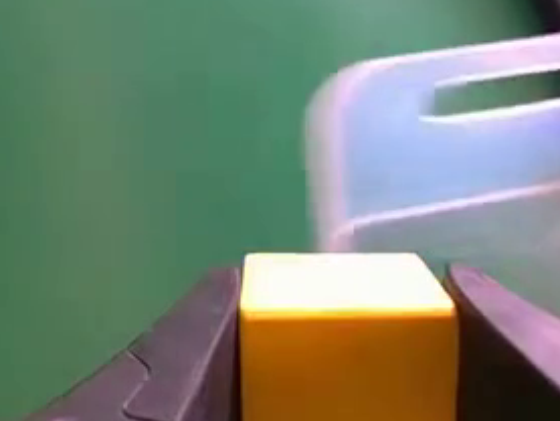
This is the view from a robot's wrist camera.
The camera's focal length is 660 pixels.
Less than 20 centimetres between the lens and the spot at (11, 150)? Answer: No.
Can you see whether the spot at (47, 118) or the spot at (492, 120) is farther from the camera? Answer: The spot at (47, 118).
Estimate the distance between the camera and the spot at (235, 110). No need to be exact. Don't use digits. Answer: Twenty-six centimetres.
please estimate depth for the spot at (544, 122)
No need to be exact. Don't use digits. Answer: Twenty-one centimetres.
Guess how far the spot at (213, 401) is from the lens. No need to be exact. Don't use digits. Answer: Eight centimetres.
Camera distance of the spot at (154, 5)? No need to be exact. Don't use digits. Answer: Twenty-eight centimetres.
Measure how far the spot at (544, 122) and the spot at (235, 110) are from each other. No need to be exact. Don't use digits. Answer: Eleven centimetres.
